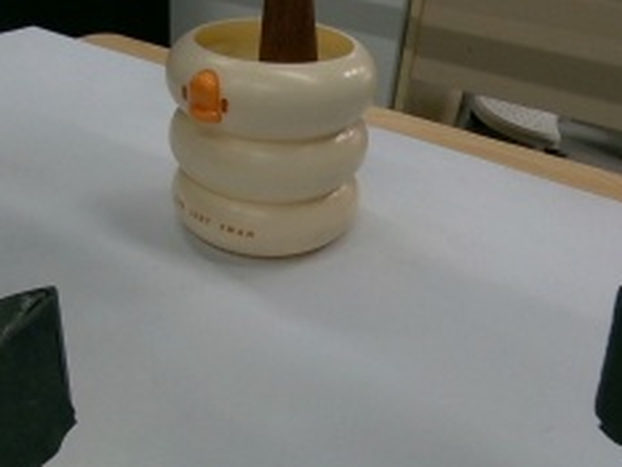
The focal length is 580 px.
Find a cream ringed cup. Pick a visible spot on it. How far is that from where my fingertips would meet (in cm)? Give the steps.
Where the fingertips would meet: pixel (327, 305), depth ≈ 11.2 cm
Cream ringed cup: pixel (273, 132), depth ≈ 25.7 cm
Forward = object depth − fingertip depth = 25.7 − 11.2 = 14.5 cm
Right of the fingertips ≈ -1.2 cm
Down from the fingertips ≈ -6.8 cm
Distance = √(forward² + right² + down²) = √(14.5² + (-1.2)² + (-6.8)²) = 16.1 cm
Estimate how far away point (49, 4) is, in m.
1.26
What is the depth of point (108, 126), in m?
0.43
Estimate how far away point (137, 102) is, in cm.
46.9
